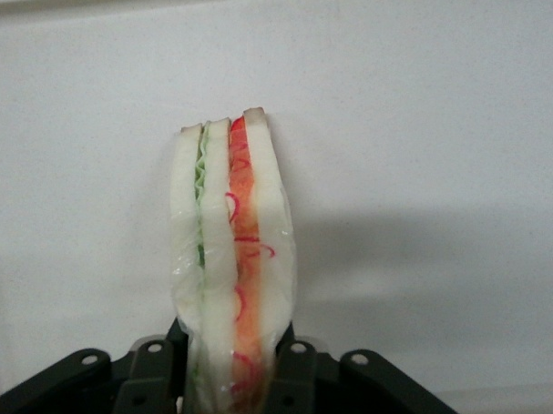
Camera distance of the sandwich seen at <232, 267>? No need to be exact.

The distance from the camera to the sandwich seen at <232, 267> is 12 centimetres.

